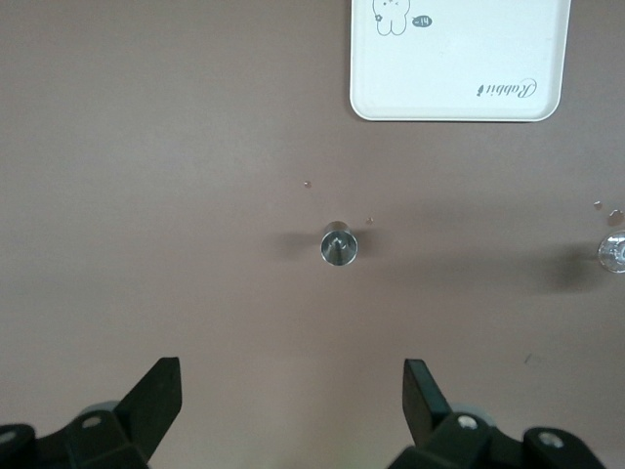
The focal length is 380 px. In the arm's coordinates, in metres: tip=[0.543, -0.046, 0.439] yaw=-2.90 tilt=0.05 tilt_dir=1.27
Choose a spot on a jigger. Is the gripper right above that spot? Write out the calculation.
Jigger: pixel (339, 245)
Where the gripper would land: (316, 241)
Offset right in the picture ≈ 0.034 m
Offset up in the picture ≈ 0.007 m
Picture right, in the arm's axes = (cos(yaw), sin(yaw)) = (cos(-2.90), sin(-2.90)) = (-0.971, -0.239)
Picture up, in the arm's axes = (-sin(yaw), cos(yaw)) = (0.239, -0.971)
Move = offset right × picture right + offset up × picture up = 0.034 × (-0.971, -0.239) + 0.007 × (0.239, -0.971) = (-0.031, -0.015) m
New position = tip + move = (0.543, -0.046) + (-0.031, -0.015) = (0.512, -0.061) m
Length of the move = √((-0.031)² + (-0.015)²) = 0.034 m
Lined up (within 0.02 m)? 0.034 ≥ 0.02, so no
